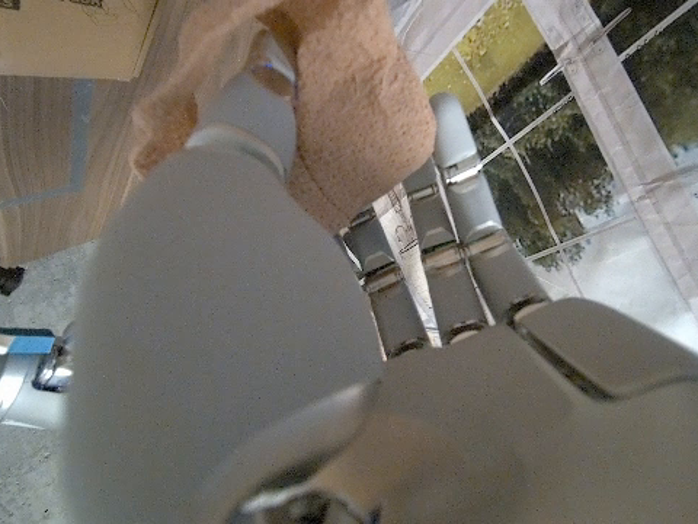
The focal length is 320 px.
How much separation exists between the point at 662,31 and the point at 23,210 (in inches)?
31.06

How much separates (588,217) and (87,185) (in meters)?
0.71

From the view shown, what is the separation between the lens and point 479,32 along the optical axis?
0.36 m

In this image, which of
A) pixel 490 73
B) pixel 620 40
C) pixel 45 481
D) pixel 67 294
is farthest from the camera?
pixel 67 294

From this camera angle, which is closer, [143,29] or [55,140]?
[143,29]

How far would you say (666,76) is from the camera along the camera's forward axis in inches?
10.39

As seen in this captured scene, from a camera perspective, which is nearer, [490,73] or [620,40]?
[620,40]

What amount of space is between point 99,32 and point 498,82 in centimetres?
38.0

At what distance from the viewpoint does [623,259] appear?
31.8cm

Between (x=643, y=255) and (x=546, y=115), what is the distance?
166 millimetres

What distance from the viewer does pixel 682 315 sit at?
0.968ft

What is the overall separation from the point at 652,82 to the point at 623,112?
2.8cm

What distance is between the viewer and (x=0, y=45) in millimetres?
237

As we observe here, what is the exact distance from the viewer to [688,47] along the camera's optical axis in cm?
25.0

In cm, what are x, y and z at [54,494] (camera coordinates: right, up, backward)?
(-48.3, -35.2, -56.0)

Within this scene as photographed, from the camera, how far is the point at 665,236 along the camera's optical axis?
287mm

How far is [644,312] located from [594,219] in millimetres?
102

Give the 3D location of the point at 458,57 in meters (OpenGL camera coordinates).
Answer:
(0.133, 0.226, -0.388)

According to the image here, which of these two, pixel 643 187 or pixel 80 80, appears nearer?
pixel 643 187

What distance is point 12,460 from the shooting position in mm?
552

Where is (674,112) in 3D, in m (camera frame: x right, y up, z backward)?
(0.282, 0.118, -0.265)

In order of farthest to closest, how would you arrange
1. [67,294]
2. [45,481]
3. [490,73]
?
[67,294], [45,481], [490,73]

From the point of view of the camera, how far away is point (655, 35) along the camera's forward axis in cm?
26.5
